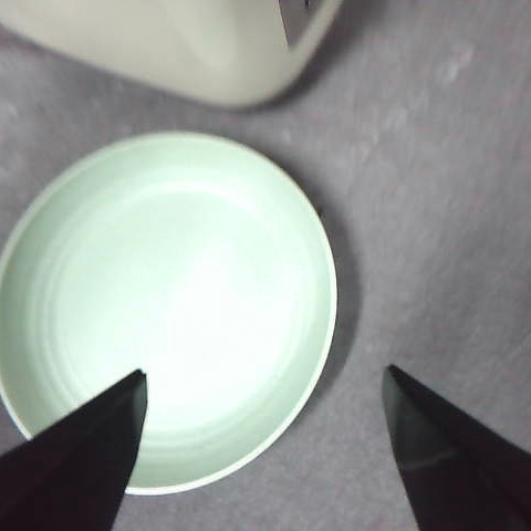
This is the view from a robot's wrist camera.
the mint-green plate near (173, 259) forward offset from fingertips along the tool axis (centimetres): 17.7
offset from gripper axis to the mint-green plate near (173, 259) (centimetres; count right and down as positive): -5.6, 3.4
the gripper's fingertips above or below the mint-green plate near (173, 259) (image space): below
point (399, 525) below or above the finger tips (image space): below
